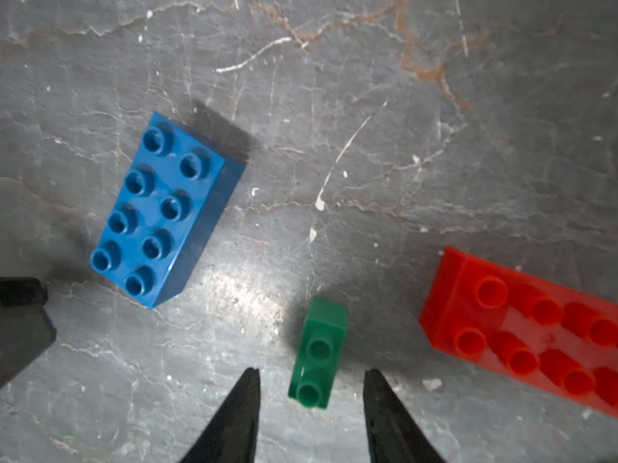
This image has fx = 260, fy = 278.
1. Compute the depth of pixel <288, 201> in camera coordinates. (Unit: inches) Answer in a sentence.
Pixel <288, 201> lies at roughly 4 inches from the camera.
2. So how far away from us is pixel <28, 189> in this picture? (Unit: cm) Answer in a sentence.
From where the picture was taken, pixel <28, 189> is about 13 centimeters away.
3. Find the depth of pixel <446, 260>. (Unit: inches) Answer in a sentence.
The depth of pixel <446, 260> is 4 inches.
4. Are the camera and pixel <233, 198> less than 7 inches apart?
Yes
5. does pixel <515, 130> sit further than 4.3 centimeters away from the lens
Yes
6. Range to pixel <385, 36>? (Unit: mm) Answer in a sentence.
In this image, the depth of pixel <385, 36> is roughly 91 millimeters.
